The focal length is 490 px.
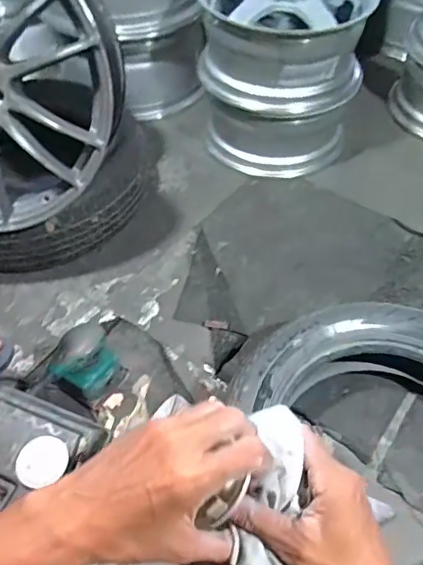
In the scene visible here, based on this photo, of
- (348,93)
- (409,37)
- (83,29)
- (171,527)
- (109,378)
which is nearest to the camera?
(171,527)

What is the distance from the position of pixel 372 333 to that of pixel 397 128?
1.02 meters

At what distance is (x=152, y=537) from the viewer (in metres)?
0.29

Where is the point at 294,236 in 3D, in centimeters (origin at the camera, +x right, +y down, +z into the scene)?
(20.5, -11.2, 120.2)

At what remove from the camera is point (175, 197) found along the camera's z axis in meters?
1.32

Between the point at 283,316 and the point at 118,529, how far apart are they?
2.630ft

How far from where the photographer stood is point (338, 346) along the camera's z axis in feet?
2.74

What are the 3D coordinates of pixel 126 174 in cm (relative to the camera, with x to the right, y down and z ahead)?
(-19.4, -24.6, 113.2)

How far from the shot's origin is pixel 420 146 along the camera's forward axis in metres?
1.41

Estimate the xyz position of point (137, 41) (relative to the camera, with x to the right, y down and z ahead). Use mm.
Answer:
(-207, -677, 1417)

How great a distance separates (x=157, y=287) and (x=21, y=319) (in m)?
0.31

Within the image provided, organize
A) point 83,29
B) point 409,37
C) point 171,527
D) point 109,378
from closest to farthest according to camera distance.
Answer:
point 171,527 → point 83,29 → point 109,378 → point 409,37

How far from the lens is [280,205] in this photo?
4.227ft

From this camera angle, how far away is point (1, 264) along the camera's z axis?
107.4 centimetres

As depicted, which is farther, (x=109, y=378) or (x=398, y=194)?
(x=398, y=194)

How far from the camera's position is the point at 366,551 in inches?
12.29

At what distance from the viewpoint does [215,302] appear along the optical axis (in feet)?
3.50

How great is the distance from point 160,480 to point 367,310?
0.64 m

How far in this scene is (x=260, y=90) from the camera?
121.7cm

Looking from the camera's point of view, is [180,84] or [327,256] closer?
[327,256]

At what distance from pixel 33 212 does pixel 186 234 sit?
1.196 ft

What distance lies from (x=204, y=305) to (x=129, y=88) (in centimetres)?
73.4

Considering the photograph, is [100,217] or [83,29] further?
[100,217]
